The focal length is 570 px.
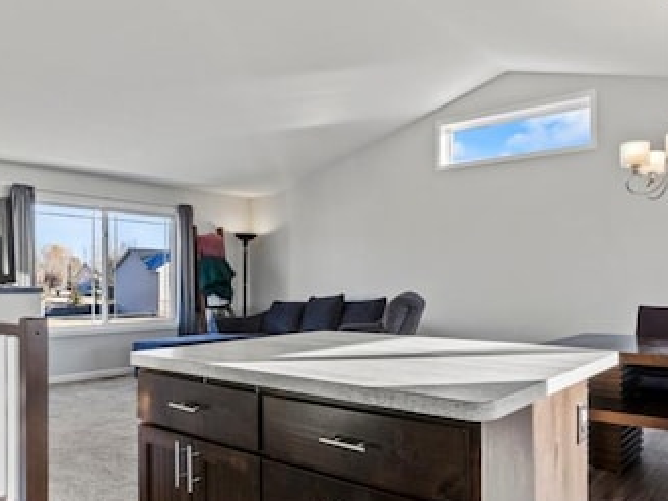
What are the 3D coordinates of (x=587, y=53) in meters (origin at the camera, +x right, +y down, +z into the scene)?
(2.03, -1.58, 4.32)

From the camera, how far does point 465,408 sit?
105 cm

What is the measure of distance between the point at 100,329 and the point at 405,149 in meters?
4.02

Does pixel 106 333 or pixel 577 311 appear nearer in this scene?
pixel 577 311

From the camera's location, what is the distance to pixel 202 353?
6.32 ft

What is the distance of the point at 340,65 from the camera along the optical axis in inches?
196

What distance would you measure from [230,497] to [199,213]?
6705 millimetres

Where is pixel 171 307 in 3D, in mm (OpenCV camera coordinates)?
(-1972, 743, 7818)

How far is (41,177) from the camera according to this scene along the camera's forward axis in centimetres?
673

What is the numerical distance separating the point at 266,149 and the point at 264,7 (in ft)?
8.65

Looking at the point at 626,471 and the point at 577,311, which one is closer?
the point at 626,471

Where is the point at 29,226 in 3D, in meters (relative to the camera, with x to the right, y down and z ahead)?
(-2.92, -0.22, 6.45)

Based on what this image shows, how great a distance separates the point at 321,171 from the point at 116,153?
2.36m

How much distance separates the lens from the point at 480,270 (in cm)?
578

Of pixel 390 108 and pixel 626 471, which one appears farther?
pixel 390 108

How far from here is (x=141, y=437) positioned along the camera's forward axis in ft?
6.56

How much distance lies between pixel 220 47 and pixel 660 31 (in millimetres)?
3123

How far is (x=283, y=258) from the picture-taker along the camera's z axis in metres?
8.16

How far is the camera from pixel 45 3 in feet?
12.8

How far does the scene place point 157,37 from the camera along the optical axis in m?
4.36

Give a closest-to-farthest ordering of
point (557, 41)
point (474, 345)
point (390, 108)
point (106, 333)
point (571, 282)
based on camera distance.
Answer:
point (474, 345) < point (557, 41) < point (571, 282) < point (390, 108) < point (106, 333)

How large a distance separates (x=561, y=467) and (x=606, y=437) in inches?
79.3

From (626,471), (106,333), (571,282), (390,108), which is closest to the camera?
(626,471)
